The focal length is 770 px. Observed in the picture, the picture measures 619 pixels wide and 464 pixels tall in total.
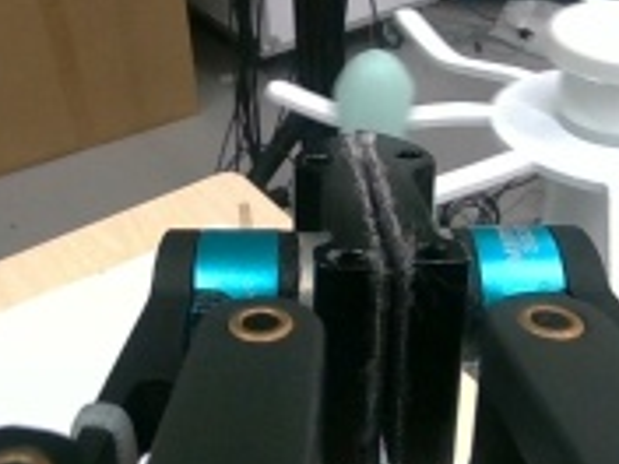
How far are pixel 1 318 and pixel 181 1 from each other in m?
1.528

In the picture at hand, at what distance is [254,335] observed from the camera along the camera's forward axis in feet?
0.230

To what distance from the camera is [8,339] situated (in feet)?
2.201

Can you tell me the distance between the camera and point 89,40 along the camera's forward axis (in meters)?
1.973

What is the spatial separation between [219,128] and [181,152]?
0.516ft

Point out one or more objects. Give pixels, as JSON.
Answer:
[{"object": "mint-green handle", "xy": [371, 96]}]

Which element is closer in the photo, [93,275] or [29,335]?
[29,335]

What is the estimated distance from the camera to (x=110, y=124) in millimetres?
2138

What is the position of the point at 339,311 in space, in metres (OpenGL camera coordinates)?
(0.003, -0.008, -0.084)

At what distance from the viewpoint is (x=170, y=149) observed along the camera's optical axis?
2.106 metres

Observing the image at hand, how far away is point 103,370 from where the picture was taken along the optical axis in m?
0.640

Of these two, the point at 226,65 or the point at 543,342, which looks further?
the point at 226,65

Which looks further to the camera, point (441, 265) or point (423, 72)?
point (423, 72)

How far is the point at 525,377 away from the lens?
0.215 ft

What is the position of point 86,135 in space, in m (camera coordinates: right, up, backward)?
(-0.631, 0.273, -2.117)

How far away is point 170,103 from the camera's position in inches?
86.74

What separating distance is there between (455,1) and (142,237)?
2.331 m

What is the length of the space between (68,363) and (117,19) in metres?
1.526
